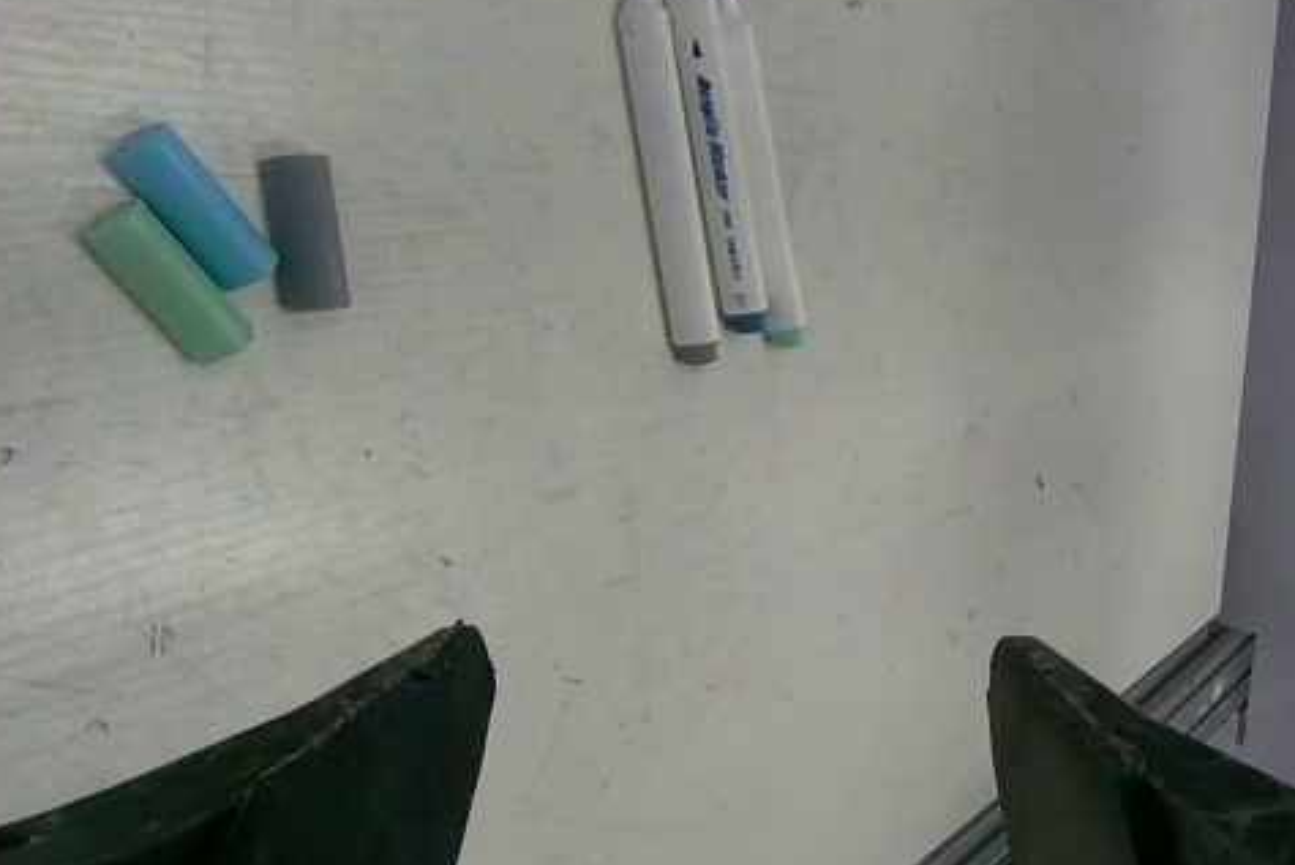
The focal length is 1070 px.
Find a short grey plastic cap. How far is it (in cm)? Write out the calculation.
Pixel: (301, 230)
Endpoints: (292, 156), (315, 310)
Size in the image = √((315 - 292)² + (310 - 156)²) = 156 px
True size ≈ 3.0 cm
Depth = focal length · true size / size in the image = 1070 · 3.0 / 156 = 20.6 cm
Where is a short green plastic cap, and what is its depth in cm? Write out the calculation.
Pixel: (167, 282)
Endpoints: (139, 310), (192, 262)
Size in the image = √((192 - 139)² + (310 - 262)²) = 72 px
True size ≈ 1.4 cm
Depth = focal length · true size / size in the image = 1070 · 1.4 / 72 = 20.8 cm
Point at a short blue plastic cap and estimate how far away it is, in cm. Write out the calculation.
Pixel: (189, 167)
Endpoints: (170, 230), (222, 186)
Size in the image = √((222 - 170)² + (230 - 186)²) = 68 px
True size ≈ 1.2 cm
Depth = focal length · true size / size in the image = 1070 · 1.2 / 68 = 18.9 cm
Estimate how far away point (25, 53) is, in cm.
18.0
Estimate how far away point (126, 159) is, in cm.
19.0
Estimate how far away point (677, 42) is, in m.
0.282
